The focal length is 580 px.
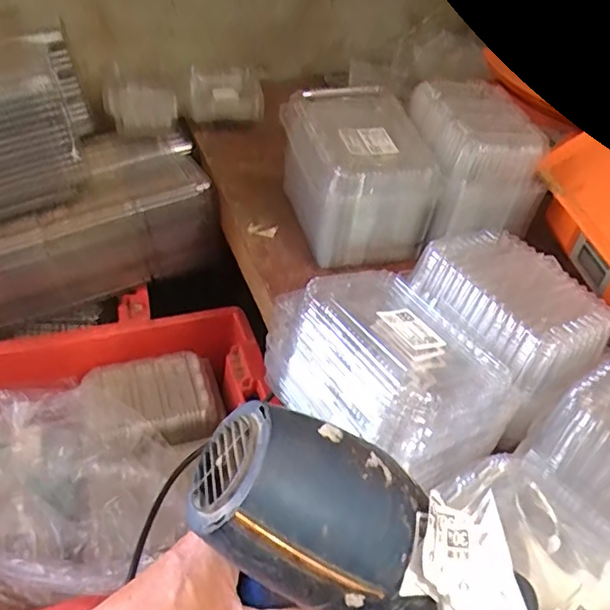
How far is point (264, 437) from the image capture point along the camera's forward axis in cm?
26.5

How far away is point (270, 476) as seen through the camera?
25.6cm

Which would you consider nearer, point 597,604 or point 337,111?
point 597,604

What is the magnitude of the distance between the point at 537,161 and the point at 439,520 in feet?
2.17

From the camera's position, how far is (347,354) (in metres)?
0.51

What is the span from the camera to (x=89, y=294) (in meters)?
1.17

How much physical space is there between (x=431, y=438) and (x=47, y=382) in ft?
2.64

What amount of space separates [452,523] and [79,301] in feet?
3.44

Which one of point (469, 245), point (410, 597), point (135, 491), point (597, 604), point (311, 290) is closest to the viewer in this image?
point (410, 597)

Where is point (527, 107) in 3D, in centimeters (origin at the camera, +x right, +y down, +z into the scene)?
(40.2, -35.8, 104.1)

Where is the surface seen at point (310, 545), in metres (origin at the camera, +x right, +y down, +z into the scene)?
(0.002, 0.108, 0.259)

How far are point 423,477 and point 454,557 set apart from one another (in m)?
0.22

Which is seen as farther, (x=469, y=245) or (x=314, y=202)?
(x=314, y=202)

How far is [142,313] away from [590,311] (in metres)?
0.79

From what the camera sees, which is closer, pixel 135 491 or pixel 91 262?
pixel 135 491

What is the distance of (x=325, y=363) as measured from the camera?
533mm

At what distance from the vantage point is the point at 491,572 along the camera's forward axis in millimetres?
302

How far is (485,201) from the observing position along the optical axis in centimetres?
83.1

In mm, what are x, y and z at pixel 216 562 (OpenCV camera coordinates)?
(-46, 135, 303)

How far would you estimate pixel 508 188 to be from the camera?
2.727 ft

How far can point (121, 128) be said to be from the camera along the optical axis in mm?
1334

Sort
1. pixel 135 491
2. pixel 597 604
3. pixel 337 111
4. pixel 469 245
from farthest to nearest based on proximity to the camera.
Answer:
1. pixel 337 111
2. pixel 135 491
3. pixel 469 245
4. pixel 597 604

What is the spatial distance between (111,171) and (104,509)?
0.89 meters
